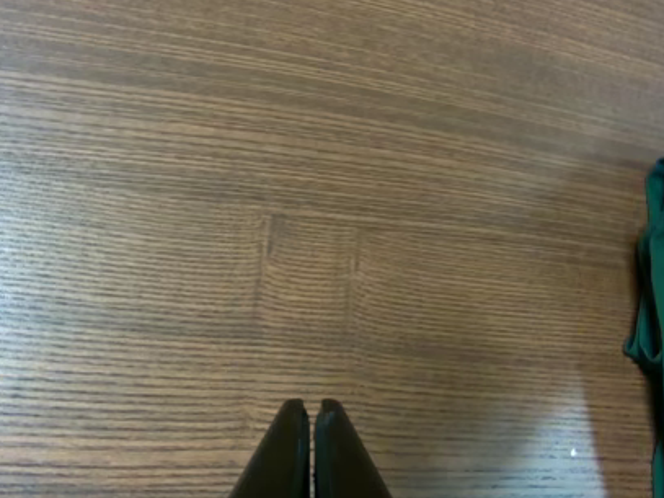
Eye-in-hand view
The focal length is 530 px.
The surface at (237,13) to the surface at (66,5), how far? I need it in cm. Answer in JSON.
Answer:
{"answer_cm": 6.7}
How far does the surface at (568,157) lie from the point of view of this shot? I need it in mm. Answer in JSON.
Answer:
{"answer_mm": 258}
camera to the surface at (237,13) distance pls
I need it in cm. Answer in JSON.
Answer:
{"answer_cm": 22.1}
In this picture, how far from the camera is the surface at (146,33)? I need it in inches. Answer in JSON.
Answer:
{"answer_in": 8.2}
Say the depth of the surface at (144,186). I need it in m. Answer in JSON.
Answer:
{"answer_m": 0.197}
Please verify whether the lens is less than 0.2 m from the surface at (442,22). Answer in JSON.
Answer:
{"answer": false}
